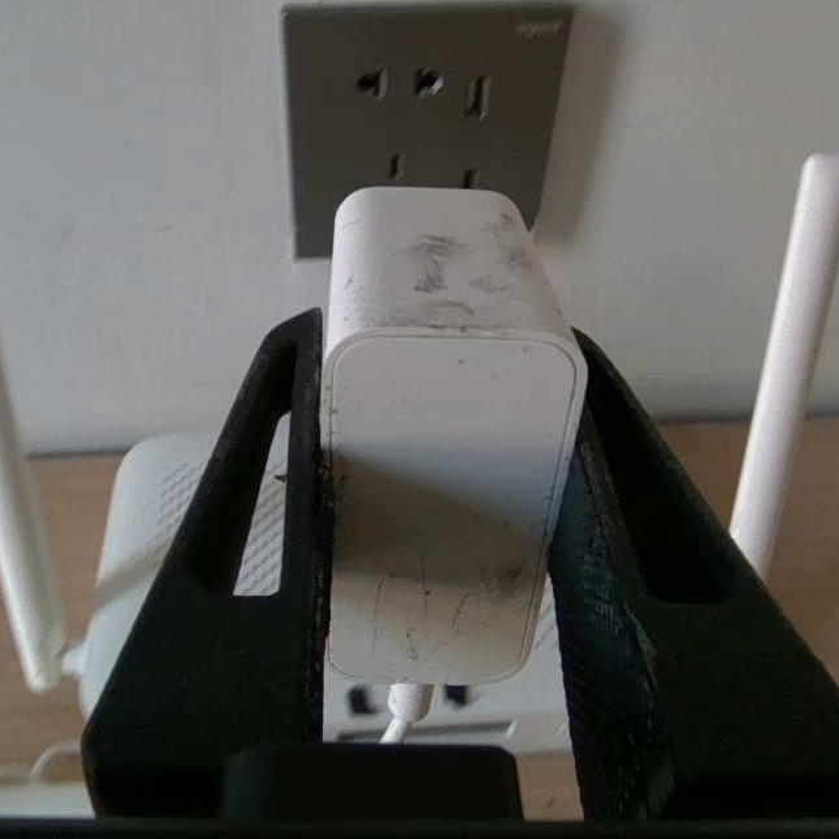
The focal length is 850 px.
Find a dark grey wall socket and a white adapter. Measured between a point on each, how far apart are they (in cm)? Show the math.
Dark grey wall socket: at (421, 79), depth ≈ 25.8 cm
White adapter: at (455, 366), depth ≈ 9.2 cm
Difference across the image ≈ 9.0 cm
Depth difference = 25.8 - 9.2 = 16.6 cm
Straight-line distance = √(difference across the image² + depth difference²) = √(9.0² + 16.6²) = 18.9 cm
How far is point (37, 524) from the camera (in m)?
0.25
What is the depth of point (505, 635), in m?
0.12
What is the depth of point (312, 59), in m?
0.24
